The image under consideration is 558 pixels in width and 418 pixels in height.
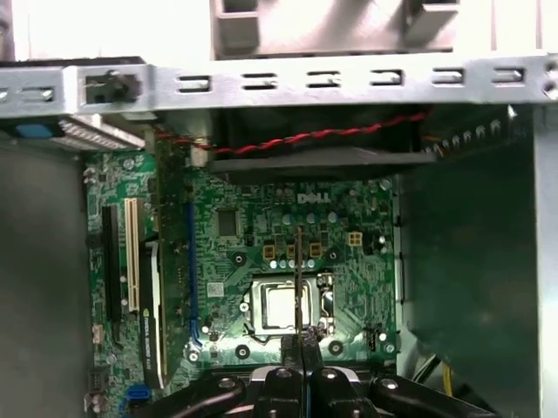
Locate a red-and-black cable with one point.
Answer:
[305,138]

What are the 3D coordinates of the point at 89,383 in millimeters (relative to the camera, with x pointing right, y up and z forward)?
(-146, -132, 265)

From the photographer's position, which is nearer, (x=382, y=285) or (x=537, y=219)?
(x=537, y=219)

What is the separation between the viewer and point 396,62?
0.388 feet

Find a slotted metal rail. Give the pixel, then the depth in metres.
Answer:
(322, 79), 0.118 metres

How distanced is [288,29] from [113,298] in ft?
0.845

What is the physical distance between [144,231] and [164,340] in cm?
9.5

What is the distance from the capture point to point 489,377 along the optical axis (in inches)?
6.68

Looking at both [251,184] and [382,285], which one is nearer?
[251,184]

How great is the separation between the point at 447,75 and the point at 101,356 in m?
0.300

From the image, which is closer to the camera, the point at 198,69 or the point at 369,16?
the point at 198,69

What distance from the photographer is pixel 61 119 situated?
0.143 metres

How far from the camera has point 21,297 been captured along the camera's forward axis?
202mm

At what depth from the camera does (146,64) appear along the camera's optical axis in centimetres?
11.7

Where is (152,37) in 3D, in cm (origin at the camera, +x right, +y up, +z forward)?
(-10.5, 14.7, 28.6)

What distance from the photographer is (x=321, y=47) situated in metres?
0.284

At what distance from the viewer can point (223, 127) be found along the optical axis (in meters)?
0.135

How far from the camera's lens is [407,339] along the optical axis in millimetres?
289

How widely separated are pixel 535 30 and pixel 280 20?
218mm
